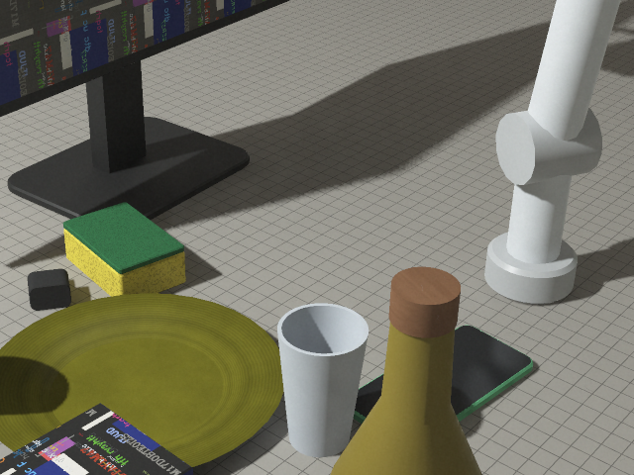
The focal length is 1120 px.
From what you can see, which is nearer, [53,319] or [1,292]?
[53,319]

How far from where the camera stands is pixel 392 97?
1.408 metres

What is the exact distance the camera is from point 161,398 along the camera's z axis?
0.877 meters

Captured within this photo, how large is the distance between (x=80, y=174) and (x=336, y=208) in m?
0.271

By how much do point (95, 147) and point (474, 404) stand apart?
52.2 centimetres

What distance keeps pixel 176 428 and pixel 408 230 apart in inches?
14.60

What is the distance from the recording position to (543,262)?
3.297 ft

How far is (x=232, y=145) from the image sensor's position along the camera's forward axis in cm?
125.3

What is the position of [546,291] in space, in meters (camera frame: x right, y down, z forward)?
(0.206, 0.048, 1.000)

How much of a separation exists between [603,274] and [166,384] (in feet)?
1.421

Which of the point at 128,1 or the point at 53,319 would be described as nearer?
the point at 53,319

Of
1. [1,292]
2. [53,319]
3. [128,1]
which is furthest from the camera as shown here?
[128,1]

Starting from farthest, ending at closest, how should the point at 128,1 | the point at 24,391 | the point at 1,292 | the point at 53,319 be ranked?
1. the point at 128,1
2. the point at 1,292
3. the point at 53,319
4. the point at 24,391

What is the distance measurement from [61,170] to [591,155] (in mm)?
557

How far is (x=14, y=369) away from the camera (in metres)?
0.890

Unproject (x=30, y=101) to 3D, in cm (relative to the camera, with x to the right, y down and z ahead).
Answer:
(-26.7, -12.7, 105.1)

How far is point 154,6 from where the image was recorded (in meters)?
1.145

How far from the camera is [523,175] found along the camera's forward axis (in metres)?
0.953

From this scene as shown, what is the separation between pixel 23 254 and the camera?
3.485 ft

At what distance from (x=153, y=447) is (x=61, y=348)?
1.317 feet

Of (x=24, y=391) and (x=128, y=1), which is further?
(x=128, y=1)

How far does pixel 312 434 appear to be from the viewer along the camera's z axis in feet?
2.675

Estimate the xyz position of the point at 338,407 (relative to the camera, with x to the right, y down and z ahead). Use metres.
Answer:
(0.015, 0.122, 0.802)
